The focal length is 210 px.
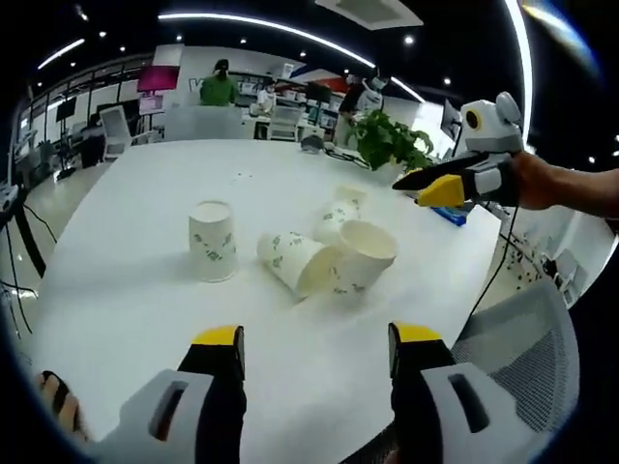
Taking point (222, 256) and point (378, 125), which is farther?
point (378, 125)

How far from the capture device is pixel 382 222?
0.491 metres

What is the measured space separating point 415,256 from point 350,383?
1.014 feet

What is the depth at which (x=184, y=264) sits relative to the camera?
239 millimetres

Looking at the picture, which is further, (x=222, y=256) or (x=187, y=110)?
(x=187, y=110)

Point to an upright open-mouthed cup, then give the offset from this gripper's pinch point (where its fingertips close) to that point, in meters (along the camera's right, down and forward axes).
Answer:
(366,255), offset (0.054, -0.027, 0.072)

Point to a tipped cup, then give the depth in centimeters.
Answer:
(290,263), 23.3 centimeters

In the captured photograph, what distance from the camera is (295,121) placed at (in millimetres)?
2835

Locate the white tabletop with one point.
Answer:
(116, 290)

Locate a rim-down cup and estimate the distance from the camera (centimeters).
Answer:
(213,241), 20.9 centimeters

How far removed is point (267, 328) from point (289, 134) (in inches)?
124.07

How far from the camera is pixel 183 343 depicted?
0.154 metres

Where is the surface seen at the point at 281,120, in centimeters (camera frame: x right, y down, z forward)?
(-48.2, -166.9, 271.6)

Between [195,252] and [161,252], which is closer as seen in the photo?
[195,252]

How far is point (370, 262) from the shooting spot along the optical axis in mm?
199

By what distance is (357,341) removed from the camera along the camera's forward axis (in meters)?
0.211

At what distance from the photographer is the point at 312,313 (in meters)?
0.234

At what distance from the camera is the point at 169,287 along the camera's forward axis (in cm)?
20.2

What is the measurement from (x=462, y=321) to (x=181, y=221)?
1.726 feet

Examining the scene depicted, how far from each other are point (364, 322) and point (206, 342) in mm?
205

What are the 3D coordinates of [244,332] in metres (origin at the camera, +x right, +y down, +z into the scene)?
(-0.075, 0.107, 0.191)
